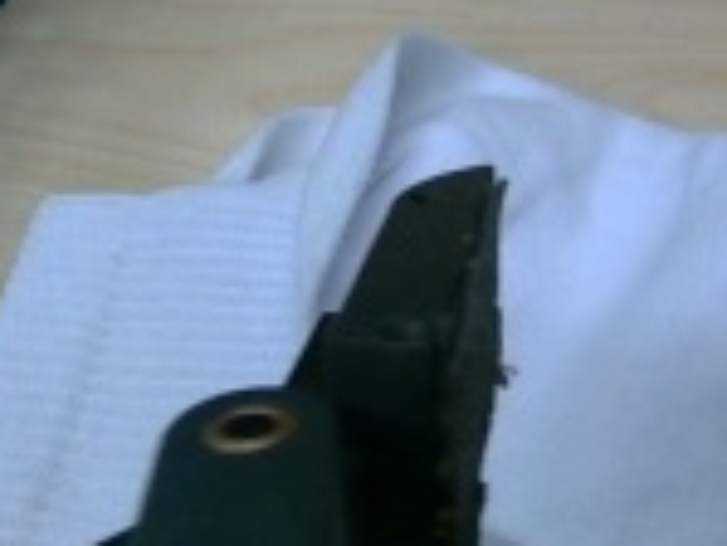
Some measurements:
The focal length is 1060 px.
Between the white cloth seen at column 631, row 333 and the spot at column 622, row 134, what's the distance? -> Around 4 centimeters.
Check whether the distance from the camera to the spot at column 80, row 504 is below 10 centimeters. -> Nope
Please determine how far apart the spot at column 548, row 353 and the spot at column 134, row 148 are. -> ~11 centimeters
